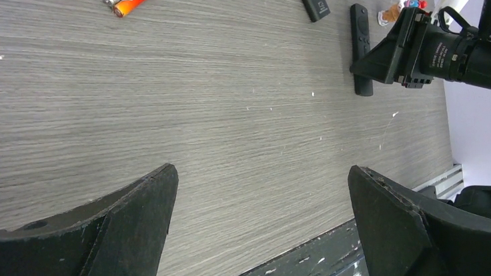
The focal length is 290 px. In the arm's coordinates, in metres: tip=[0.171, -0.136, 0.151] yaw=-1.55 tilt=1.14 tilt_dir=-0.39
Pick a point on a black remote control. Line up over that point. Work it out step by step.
Black remote control: at (317, 1)
Going straight down, the gripper lands at: (164, 169)
Error right in the picture ≈ 0.195 m
Error up in the picture ≈ 0.230 m
Picture right, in the arm's axes = (cos(yaw), sin(yaw)) = (cos(-1.55), sin(-1.55)) = (0.021, -1.000)
Picture up, in the arm's axes = (-sin(yaw), cos(yaw)) = (1.000, 0.021)
Move = error right · picture right + error up · picture up = 0.195 · (0.021, -1.000) + 0.230 · (1.000, 0.021) = (0.234, -0.190) m
New position = tip + move = (0.171, -0.136) + (0.234, -0.190) = (0.405, -0.326) m
Distance to move = √(0.234² + (-0.190)²) = 0.301 m
Lined up already (within 0.02 m)? 0.301 ≥ 0.02, so no
